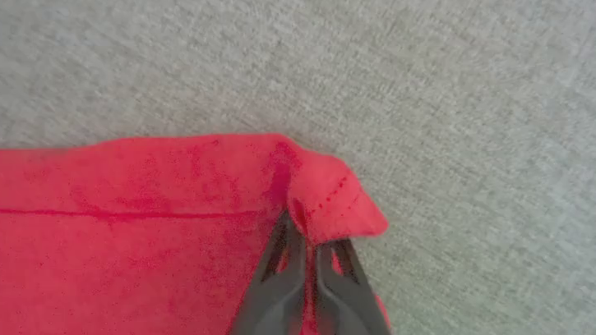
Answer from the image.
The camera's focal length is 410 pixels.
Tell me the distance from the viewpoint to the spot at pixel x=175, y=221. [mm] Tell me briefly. It's about 111 mm away.
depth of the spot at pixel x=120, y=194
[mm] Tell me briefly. About 110 mm.
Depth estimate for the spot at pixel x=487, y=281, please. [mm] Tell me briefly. Estimated at 106 mm.
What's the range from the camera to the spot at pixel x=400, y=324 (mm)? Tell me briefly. Somewhere near 106 mm.
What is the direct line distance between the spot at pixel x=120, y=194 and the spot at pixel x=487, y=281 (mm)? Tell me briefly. 101 mm or so.
